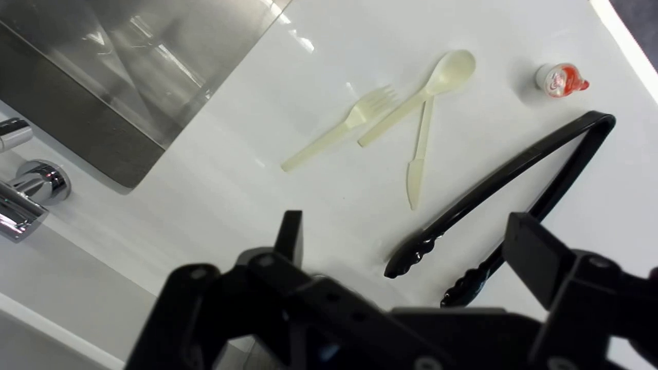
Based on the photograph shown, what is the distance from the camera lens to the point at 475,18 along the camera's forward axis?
378 mm

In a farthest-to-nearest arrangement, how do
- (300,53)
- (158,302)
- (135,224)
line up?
1. (135,224)
2. (300,53)
3. (158,302)

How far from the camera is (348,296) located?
0.09 m

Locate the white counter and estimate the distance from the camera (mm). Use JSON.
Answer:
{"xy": [231, 169], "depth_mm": 430}

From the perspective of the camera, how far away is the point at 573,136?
1.336ft

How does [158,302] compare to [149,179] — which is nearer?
[158,302]

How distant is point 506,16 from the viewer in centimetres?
37.8

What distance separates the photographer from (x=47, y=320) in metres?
0.37

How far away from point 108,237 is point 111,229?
0.01 m

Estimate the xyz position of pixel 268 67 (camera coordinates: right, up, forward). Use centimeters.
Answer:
(-6.5, 12.3, 39.0)

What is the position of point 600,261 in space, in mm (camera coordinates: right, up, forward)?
(82, -23, 115)

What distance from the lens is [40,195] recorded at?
0.40 m

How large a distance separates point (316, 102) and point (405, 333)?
0.35 meters

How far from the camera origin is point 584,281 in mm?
100

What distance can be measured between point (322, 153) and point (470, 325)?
0.34 metres

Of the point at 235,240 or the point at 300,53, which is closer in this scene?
the point at 300,53

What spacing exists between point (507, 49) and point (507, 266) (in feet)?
0.89

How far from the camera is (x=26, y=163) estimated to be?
0.41 m
